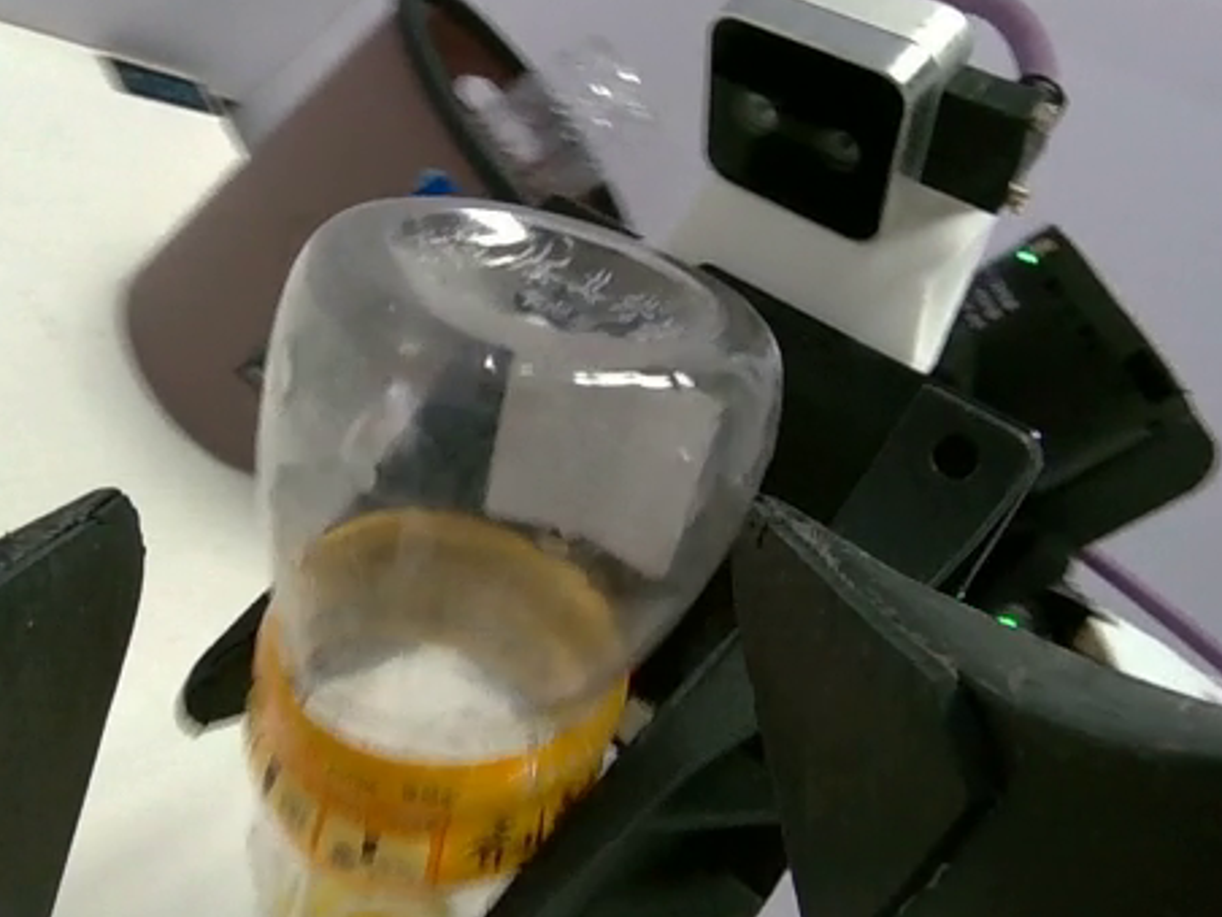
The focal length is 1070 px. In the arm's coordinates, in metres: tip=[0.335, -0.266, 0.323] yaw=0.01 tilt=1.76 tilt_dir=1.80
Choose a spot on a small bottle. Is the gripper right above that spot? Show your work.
Small bottle: at (523, 412)
Spot straight below the gripper: (431, 516)
Gap right in the picture ≈ -0.012 m (measured in the arm's xy plane; from this camera angle, the point appears right of the landing spot)
Gap up in the picture ≈ -0.012 m (measured in the arm's xy plane; from this camera angle, the point appears above the landing spot)
Picture right, in the arm's axes = (cos(yaw), sin(yaw)) = (cos(0.01), sin(0.01)) = (1.000, 0.010)
Picture up, in the arm's axes = (-sin(yaw), cos(yaw)) = (-0.010, 1.000)
Move = gap right × picture right + gap up × picture up = -0.012 × (1.000, 0.010) + (-0.012) × (-0.010, 1.000) = (-0.012, -0.012) m
New position = tip + move = (0.335, -0.266) + (-0.012, -0.012) = (0.323, -0.278) m
Length of the move = √((-0.012)² + (-0.012)²) = 0.017 m
Lined up (within 0.02 m)? 0.017 < 0.02, so yes
